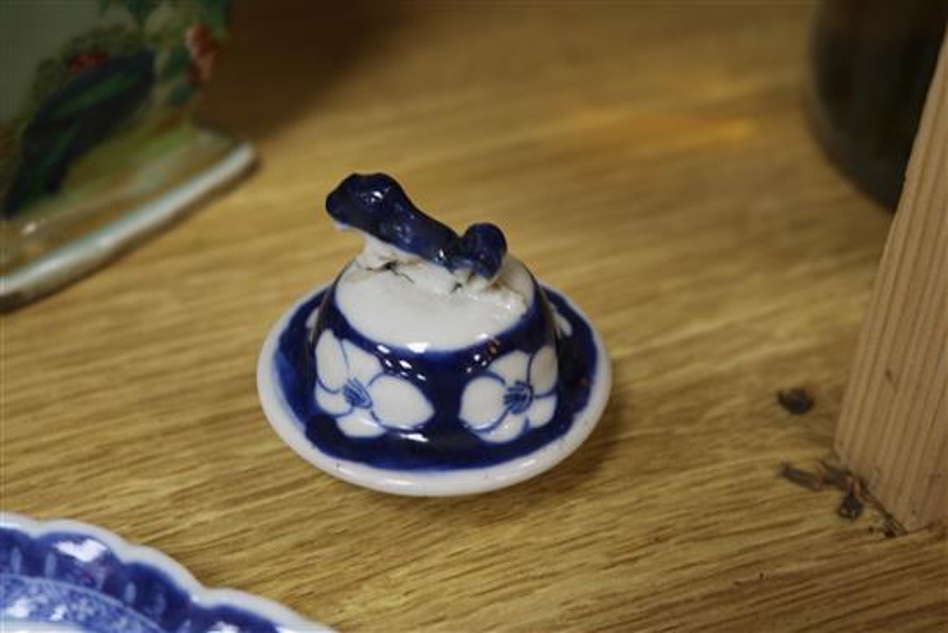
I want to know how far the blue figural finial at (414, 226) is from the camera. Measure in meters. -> Approx. 0.333 meters
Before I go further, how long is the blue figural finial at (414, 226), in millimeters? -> Approx. 31 millimeters
